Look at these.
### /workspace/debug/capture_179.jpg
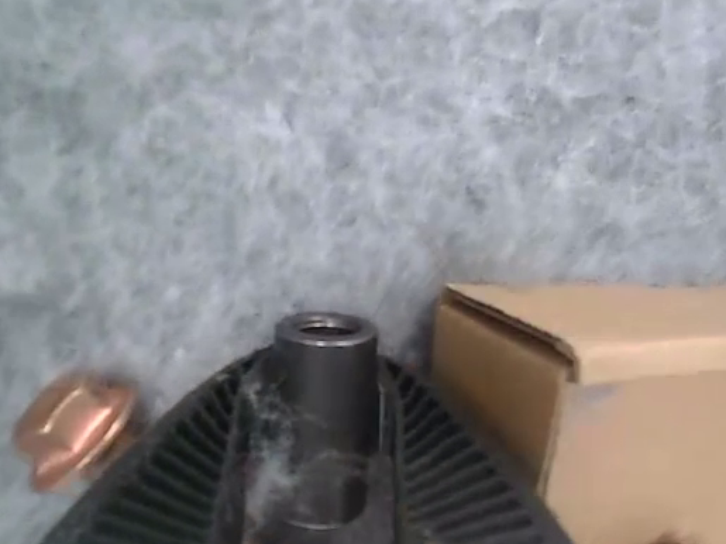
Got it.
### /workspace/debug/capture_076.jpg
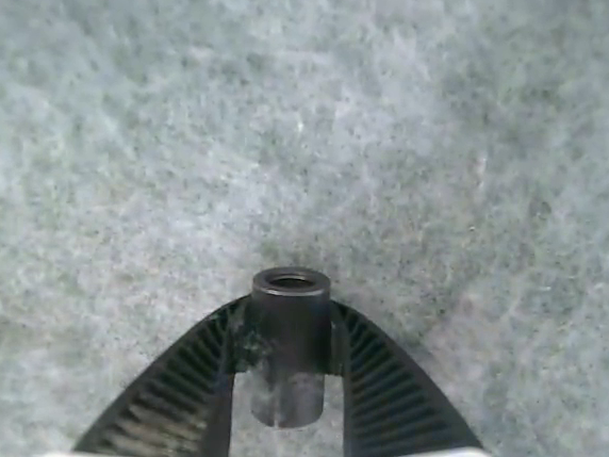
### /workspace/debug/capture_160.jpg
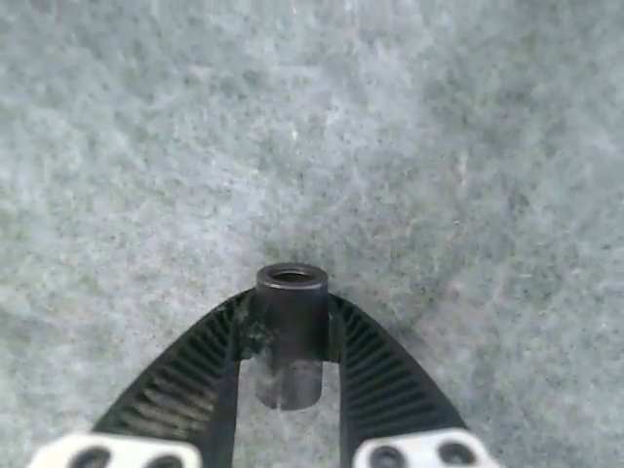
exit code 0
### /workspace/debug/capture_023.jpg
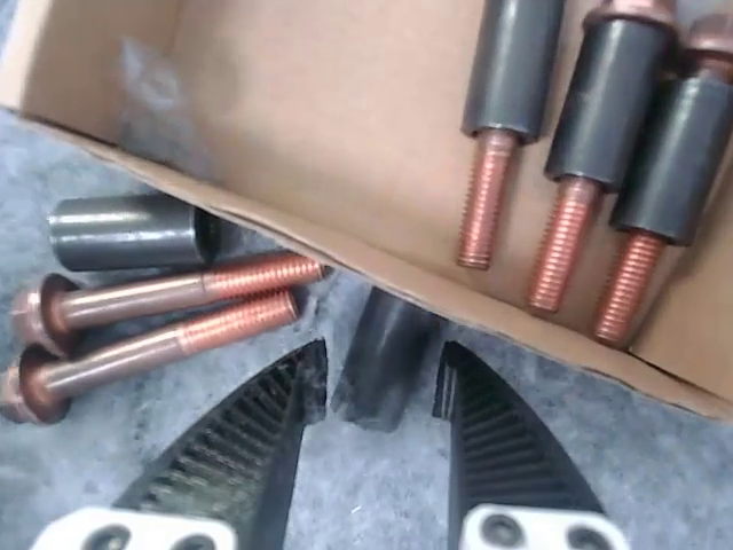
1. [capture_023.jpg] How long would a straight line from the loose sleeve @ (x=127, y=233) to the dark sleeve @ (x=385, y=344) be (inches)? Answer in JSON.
{"estimate_in": 2.8}
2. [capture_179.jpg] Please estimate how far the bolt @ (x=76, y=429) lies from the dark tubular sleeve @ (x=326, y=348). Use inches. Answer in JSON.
{"estimate_in": 1.9}
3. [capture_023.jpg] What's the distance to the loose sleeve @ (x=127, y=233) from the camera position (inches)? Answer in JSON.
{"estimate_in": 5.1}
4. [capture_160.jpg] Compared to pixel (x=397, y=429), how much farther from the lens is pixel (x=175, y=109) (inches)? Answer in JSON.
{"estimate_in": 1.5}
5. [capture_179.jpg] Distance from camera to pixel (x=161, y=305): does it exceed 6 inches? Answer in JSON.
{"estimate": false}
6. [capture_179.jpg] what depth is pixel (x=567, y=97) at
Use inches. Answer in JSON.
{"estimate_in": 5.9}
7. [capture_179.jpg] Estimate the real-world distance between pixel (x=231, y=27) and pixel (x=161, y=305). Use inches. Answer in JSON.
{"estimate_in": 2.2}
